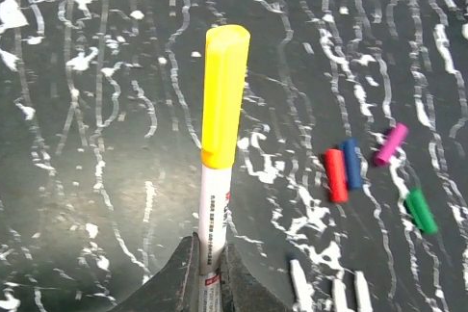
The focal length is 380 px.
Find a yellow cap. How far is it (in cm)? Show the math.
Pixel: (228, 39)
Edge pixels: (222, 168), (228, 25)
Span in pixels = sqrt((228 - 222)**2 + (168 - 25)**2) = 143 px
Physical span ~ 4.1 cm
Distance = focal length * physical span / span in pixels = 380 * 4.1 / 143 = 10.9 cm
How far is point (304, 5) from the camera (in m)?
0.320
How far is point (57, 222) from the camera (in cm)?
22.9
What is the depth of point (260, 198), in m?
0.282
